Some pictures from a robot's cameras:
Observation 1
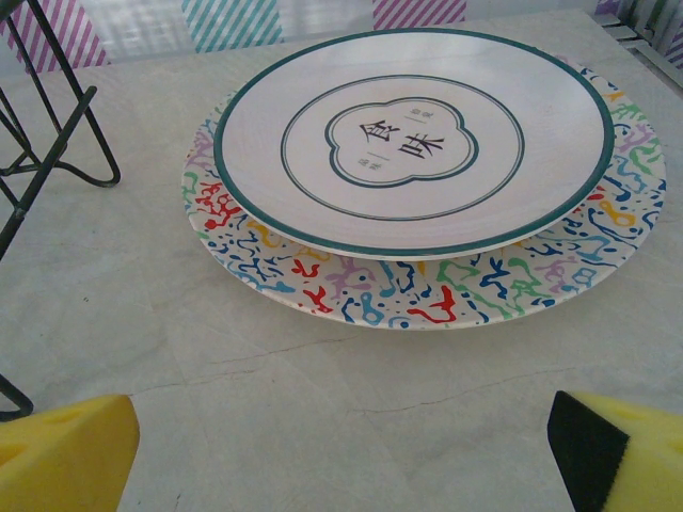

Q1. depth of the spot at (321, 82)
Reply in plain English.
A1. 0.273 metres or so.

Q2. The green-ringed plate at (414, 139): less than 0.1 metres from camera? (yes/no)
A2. No.

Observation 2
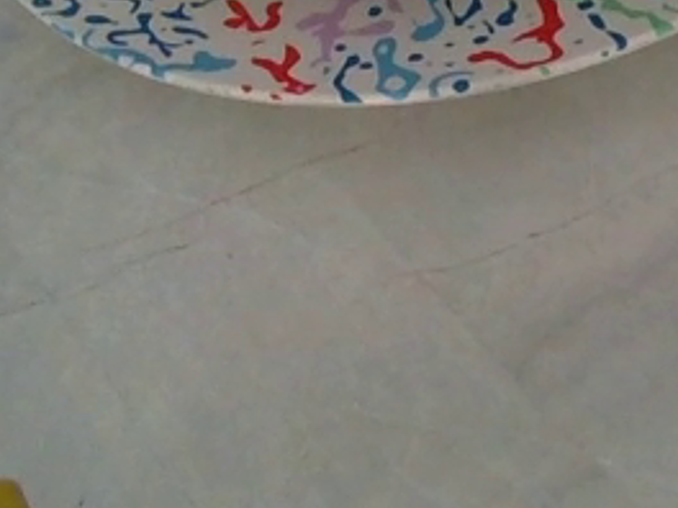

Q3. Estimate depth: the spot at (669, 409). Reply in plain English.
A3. I'd estimate 0.169 metres.

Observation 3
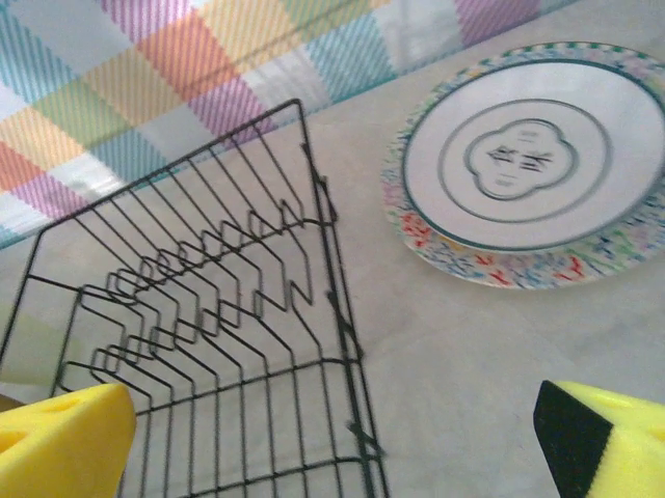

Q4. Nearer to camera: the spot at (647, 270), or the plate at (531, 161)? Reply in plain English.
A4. I'd say the spot at (647, 270).

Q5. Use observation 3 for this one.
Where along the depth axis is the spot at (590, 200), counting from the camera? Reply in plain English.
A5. It's 0.305 metres away.

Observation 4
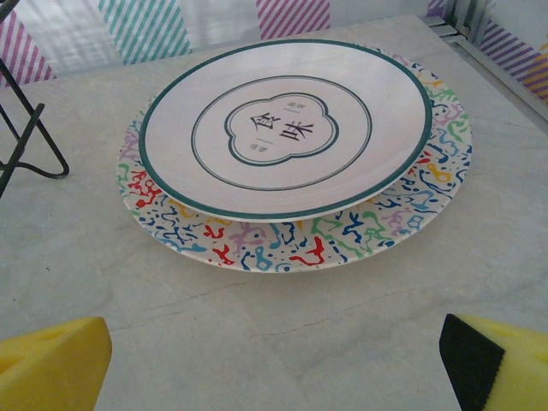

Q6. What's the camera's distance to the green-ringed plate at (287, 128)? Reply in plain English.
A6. The green-ringed plate at (287, 128) sits about 0.249 metres away.

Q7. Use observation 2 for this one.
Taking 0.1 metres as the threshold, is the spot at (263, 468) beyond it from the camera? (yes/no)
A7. Yes.

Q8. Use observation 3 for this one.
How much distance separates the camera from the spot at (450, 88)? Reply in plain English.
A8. The spot at (450, 88) sits about 0.421 metres away.

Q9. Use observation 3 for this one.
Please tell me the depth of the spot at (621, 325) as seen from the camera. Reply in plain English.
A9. I'd estimate 0.277 metres.

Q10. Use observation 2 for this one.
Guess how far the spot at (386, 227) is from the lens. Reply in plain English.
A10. I'd estimate 0.200 metres.

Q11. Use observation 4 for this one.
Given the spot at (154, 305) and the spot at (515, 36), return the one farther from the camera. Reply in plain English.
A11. The spot at (515, 36), it's more distant.

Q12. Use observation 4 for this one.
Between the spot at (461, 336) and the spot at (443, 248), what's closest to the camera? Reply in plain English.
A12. The spot at (461, 336), by the look of it.

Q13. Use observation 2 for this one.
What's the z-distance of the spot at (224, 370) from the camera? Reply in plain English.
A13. Somewhere near 0.198 metres.

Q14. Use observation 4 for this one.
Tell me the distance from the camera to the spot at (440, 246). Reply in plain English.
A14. That's 0.195 metres.

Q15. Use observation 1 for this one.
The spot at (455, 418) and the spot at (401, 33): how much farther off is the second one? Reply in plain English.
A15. Something like 0.124 metres.

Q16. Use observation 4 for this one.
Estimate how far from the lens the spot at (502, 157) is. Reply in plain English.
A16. The spot at (502, 157) sits about 0.233 metres away.

